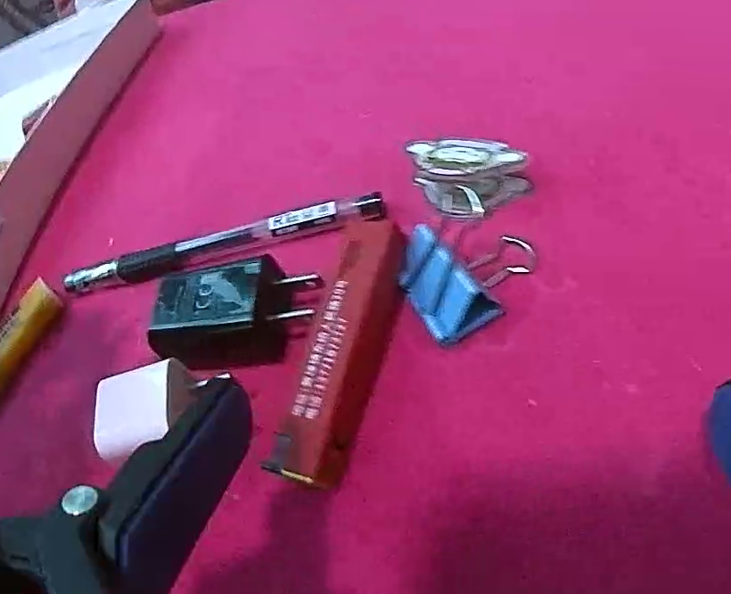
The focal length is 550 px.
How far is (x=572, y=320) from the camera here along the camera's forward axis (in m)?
0.14

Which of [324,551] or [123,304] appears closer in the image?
[324,551]

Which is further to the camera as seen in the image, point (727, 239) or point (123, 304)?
point (123, 304)

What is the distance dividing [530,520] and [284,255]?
12.0cm

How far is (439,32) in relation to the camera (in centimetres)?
25.3

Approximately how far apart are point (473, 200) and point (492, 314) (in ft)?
0.14

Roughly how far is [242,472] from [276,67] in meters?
0.21

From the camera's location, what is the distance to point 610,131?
180mm

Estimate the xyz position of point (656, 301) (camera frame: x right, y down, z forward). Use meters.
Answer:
(0.081, 0.003, 0.138)

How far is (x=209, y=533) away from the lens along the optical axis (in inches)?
5.66

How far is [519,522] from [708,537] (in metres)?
0.04

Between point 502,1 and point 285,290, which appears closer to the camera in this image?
point 285,290

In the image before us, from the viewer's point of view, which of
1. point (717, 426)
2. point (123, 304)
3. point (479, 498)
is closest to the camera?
point (717, 426)

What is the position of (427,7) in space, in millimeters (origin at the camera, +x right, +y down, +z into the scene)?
(30, -159, 273)

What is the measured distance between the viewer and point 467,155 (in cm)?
17.3

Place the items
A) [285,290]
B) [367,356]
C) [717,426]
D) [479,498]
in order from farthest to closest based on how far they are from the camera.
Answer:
[285,290] > [367,356] > [479,498] > [717,426]

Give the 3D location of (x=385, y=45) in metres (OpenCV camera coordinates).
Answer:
(0.007, -0.127, 0.260)

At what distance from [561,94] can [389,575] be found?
0.18 metres

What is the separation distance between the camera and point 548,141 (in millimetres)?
186

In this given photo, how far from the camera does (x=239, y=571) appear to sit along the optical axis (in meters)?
0.14

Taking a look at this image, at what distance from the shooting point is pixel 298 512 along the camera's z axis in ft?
0.46

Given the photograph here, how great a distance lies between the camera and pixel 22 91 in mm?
410

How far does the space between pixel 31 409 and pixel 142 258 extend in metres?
0.08
